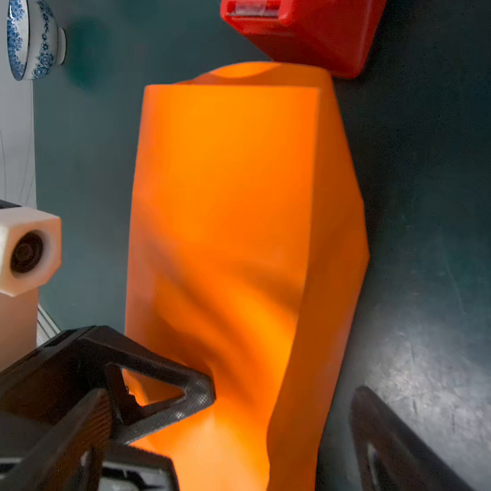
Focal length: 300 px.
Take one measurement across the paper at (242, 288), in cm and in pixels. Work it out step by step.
Real size ~ 14.1 cm
Edges: (127, 282), (358, 294)
Apparent size = sqrt((358 - 127)**2 + (294 - 282)**2) = 231 px
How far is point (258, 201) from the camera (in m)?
0.128
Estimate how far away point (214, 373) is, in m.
0.154
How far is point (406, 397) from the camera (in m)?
0.163
